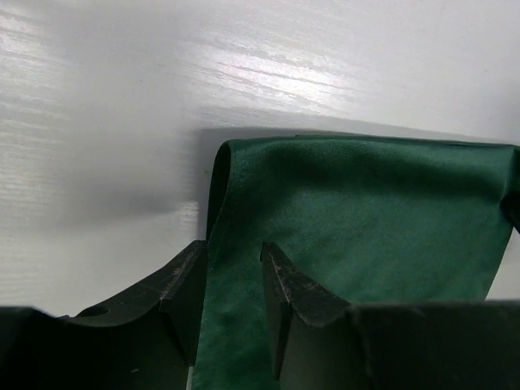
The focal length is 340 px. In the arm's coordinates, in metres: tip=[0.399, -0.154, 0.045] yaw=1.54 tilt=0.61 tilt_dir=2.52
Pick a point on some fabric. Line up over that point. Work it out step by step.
Fabric: at (386, 219)
Spot straight below the gripper: (219, 228)
Offset right in the picture: about 0.113 m
Offset up in the picture: about -0.016 m (as if seen from straight overhead; perspective puts the point's pixel above the landing spot)
Picture right, in the arm's axes = (cos(yaw), sin(yaw)) = (cos(1.54), sin(1.54)) = (0.031, 1.000)
Picture up, in the arm's axes = (-sin(yaw), cos(yaw)) = (-1.000, 0.031)
Move = offset right * picture right + offset up * picture up = 0.113 * (0.031, 1.000) + (-0.016) * (-1.000, 0.031) = (0.020, 0.113) m
Target = tip + move = (0.399, -0.154) + (0.020, 0.113) = (0.419, -0.041) m
Length of the move = sqrt(0.020^2 + 0.113^2) = 0.115 m
Lined up before the move (within 0.02 m)? 0.115 >= 0.02, so no
